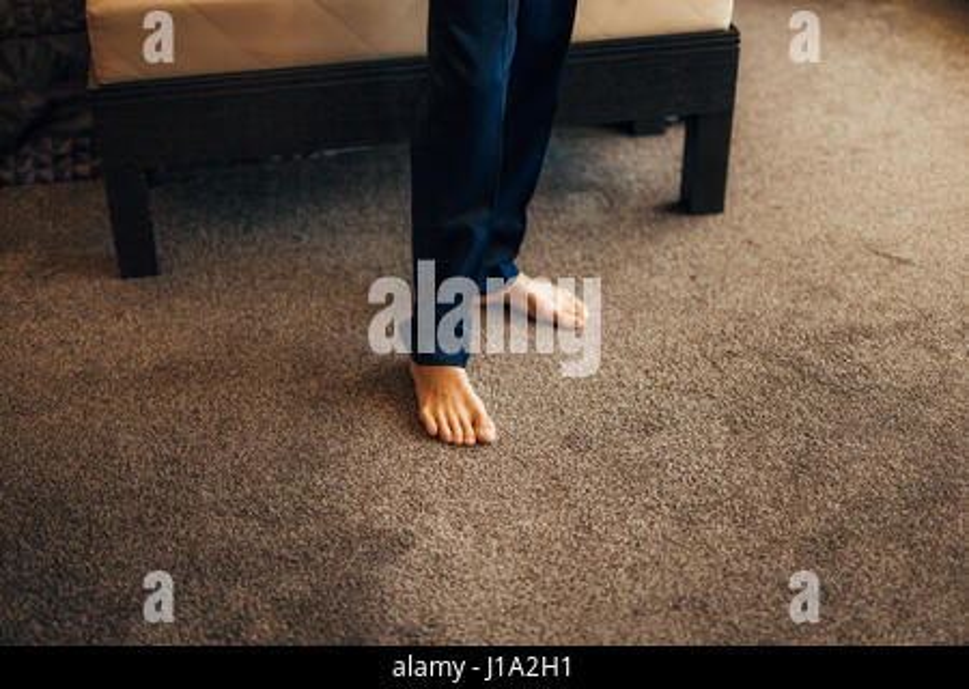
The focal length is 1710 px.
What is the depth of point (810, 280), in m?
3.69
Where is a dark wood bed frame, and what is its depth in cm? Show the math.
Pixel: (388, 119)
Opposite edges: (97, 145), (731, 87)
Size in pixels = sqrt((731 - 97)^2 + (145 - 87)^2) = 637 px
Real size ≈ 137.6 cm
Distance = focal length * real size / size in pixels = 1710 * 137.6 / 637 = 369.4 cm
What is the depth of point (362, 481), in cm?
315.1
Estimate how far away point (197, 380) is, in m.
3.42
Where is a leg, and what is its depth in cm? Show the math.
Pixel: (130, 222)
Opposite edges: (121, 169), (141, 276)
Size in pixels = sqrt((141 - 121)^2 + (276 - 169)^2) = 109 px
Real size ≈ 23.8 cm
Distance = focal length * real size / size in pixels = 1710 * 23.8 / 109 = 373.4 cm
